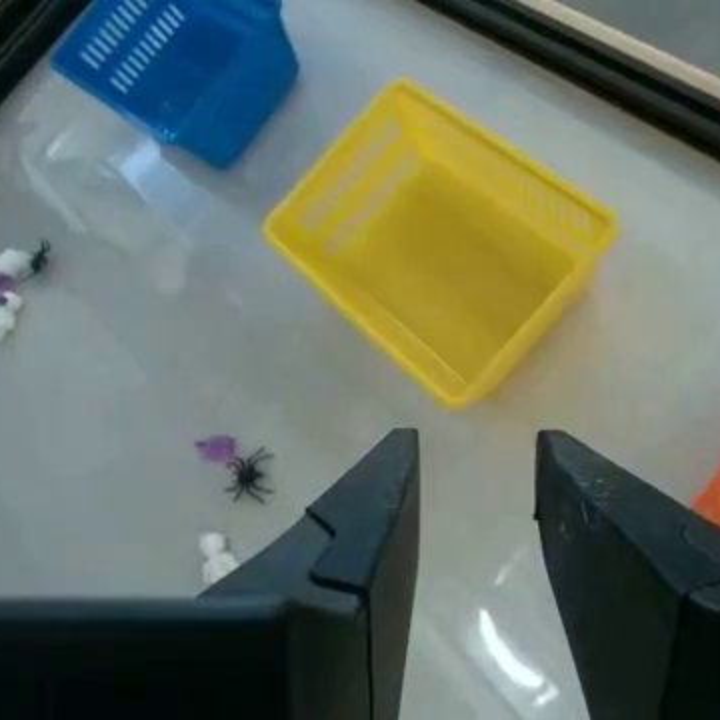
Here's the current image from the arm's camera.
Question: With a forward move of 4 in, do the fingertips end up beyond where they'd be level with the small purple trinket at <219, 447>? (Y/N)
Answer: N

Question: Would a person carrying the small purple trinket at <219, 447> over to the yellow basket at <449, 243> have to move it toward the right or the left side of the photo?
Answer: right

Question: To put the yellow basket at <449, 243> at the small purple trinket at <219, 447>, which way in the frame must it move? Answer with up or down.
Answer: down

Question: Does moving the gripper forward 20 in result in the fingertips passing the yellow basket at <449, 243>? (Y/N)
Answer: Y

